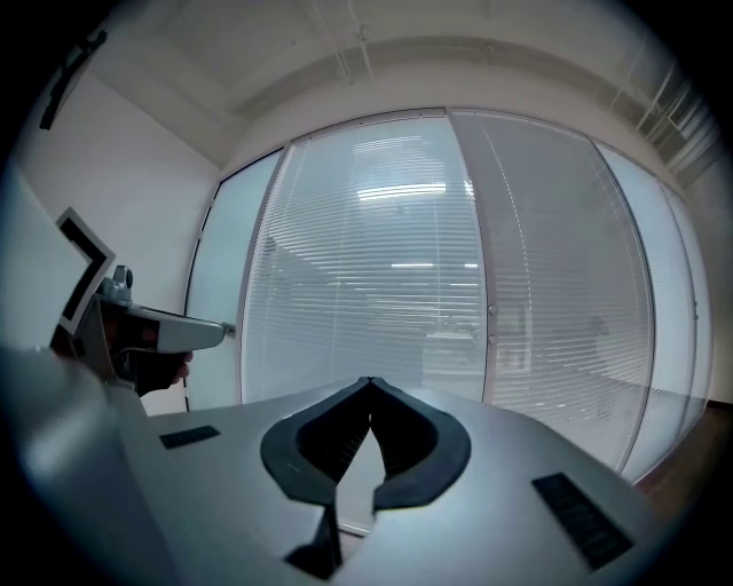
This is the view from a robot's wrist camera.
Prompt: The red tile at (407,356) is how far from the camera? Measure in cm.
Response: I can't answer that: there isn't a red tile in the photo.

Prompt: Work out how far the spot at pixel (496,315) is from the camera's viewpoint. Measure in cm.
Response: 45.3 centimetres

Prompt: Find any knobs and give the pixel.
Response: (491,334)

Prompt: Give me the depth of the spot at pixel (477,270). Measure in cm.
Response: 49.6 centimetres

